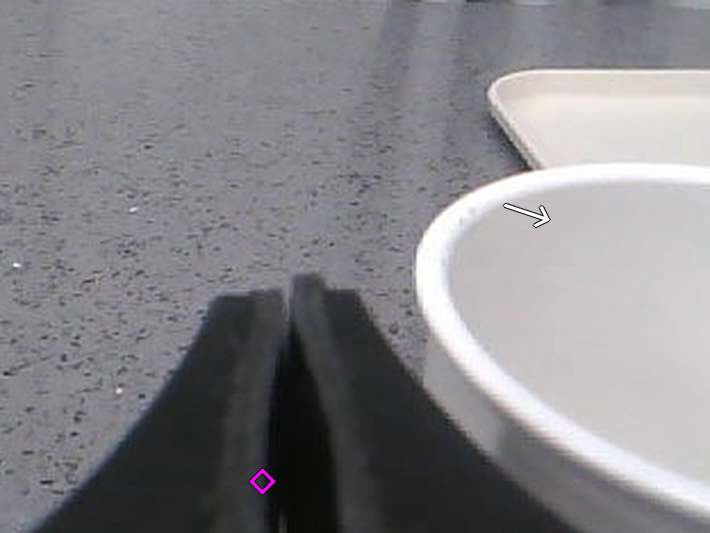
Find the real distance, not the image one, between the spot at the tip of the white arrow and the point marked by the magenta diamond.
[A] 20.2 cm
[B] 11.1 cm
[B] 11.1 cm
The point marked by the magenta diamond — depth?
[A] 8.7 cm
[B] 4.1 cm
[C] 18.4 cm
[A] 8.7 cm
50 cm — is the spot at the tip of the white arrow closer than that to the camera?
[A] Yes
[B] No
[A] Yes
